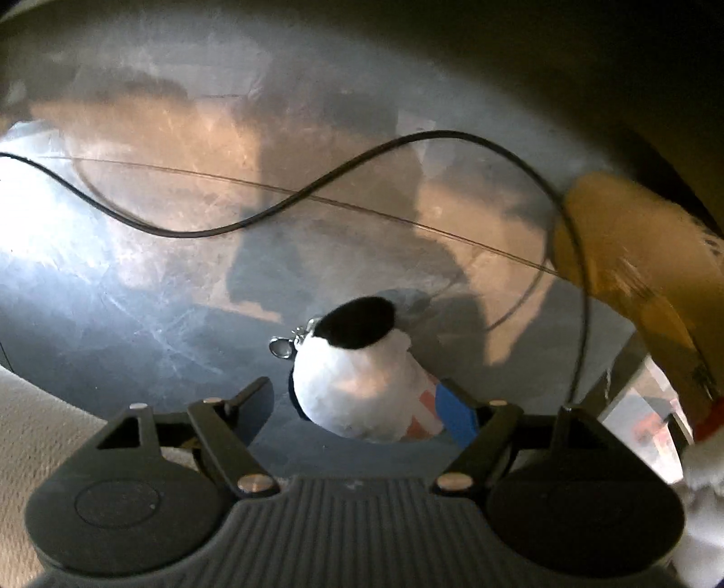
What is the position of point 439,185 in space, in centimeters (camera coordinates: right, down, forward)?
(4.2, -6.1, 16.2)

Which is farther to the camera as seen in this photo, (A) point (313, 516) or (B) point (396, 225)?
(B) point (396, 225)

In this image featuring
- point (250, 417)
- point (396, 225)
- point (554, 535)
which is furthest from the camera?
point (396, 225)

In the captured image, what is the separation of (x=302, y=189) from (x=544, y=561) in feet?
0.563

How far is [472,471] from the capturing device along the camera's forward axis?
0.061 m

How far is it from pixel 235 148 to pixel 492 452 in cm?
16.9

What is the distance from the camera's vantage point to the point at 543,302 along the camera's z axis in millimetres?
197

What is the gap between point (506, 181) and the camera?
0.160 metres

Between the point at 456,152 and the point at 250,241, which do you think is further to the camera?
the point at 250,241

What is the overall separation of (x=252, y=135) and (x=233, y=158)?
1.5 centimetres

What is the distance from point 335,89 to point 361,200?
2.31 inches

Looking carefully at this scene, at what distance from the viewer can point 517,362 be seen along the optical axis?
0.221 metres

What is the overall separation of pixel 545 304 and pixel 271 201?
7.03 inches

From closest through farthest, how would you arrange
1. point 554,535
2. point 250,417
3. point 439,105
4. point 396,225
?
point 554,535 → point 250,417 → point 439,105 → point 396,225

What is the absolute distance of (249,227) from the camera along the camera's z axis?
17.3 centimetres

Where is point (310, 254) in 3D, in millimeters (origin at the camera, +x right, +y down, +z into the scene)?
(-25, -27, 181)

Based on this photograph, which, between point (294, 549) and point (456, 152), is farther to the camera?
point (456, 152)

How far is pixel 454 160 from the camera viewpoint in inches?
6.11

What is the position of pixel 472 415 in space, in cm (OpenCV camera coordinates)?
(3.5, 3.4, 9.5)

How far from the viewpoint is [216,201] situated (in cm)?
16.5

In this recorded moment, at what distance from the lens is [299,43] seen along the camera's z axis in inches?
4.91

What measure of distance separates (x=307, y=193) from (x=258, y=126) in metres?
0.043

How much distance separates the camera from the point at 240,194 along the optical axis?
0.538ft
